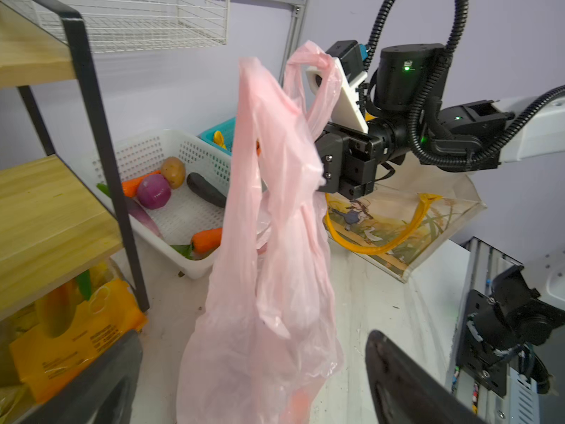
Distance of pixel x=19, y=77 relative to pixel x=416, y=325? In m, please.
~0.616 m.
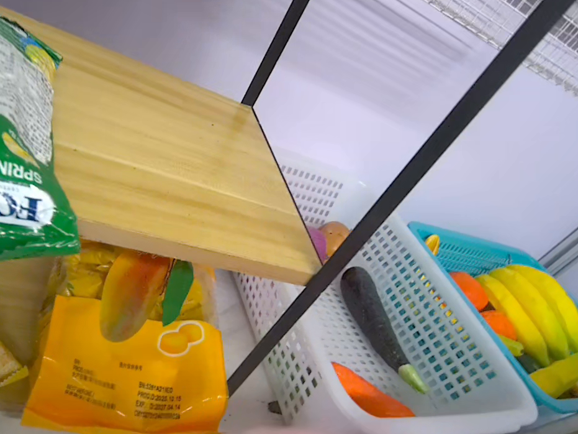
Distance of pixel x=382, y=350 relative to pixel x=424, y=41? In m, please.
~0.351 m.
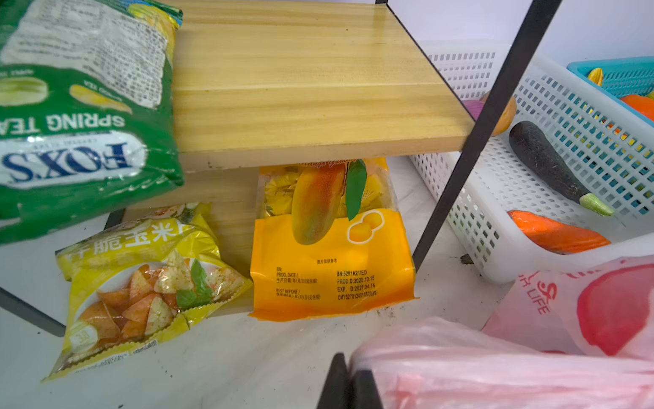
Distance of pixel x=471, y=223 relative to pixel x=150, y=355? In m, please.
~0.302 m.
